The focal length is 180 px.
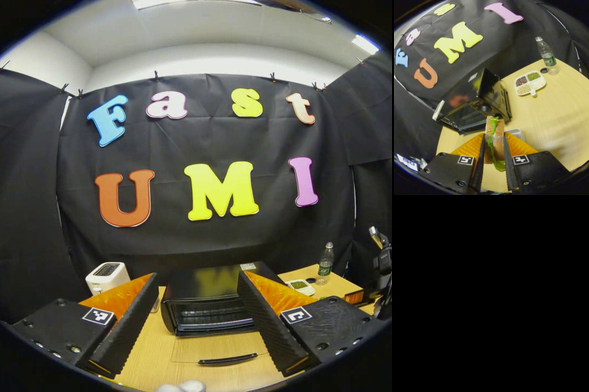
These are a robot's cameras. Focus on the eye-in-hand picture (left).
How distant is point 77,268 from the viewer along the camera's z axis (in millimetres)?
680

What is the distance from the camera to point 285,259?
2.382 feet

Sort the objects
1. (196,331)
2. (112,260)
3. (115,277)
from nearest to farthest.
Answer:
(196,331) < (115,277) < (112,260)

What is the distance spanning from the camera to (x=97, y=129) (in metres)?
0.756

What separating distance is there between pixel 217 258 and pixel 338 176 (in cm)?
84.6

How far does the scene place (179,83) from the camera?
2.567ft

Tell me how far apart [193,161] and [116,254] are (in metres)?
0.597

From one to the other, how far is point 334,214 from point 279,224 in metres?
0.376

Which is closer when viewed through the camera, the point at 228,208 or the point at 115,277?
the point at 115,277

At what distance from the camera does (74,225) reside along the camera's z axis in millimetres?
696

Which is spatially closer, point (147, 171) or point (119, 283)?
point (119, 283)

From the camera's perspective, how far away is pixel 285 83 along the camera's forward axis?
0.781 meters

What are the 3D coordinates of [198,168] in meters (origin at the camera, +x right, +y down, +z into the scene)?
(0.013, -0.137, 0.751)

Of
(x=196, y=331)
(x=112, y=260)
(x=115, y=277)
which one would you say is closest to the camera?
(x=196, y=331)

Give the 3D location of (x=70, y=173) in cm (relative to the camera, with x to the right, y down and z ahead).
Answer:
(-62.7, -13.4, 70.2)

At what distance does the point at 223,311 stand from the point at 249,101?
3.539 feet

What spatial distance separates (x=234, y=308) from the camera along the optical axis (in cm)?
42.0

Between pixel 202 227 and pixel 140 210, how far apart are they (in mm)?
281

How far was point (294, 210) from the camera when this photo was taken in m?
0.729

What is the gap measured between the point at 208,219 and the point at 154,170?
1.121 ft

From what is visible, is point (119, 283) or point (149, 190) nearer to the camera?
point (119, 283)

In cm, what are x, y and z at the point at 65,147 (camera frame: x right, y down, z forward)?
(-69.5, -29.7, 69.9)

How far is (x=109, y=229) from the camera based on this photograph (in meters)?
0.707
